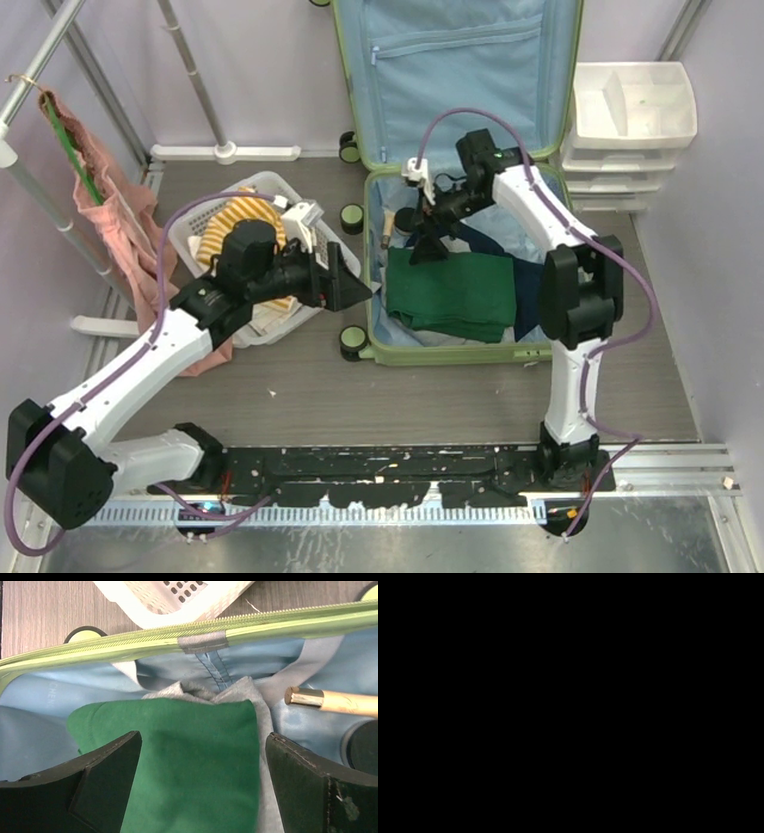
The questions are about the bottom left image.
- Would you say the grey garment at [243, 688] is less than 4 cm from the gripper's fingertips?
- nope
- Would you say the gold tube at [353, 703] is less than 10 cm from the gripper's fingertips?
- nope
